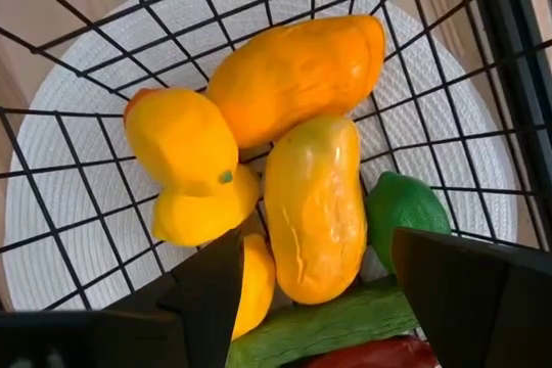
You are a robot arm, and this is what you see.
In this picture, the plate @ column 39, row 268 is left of the gripper or right? left
find the forward offset of the plate from the fingertips along the gripper's axis 11.4 cm
Looking at the image, does the green lime sit to the right of the end effector? yes
Homework: in the wrist camera image, how far above or below the gripper axis is the plate? 9.0 cm down
What forward advance puts the fingertips level with the green lime? 8.1 cm
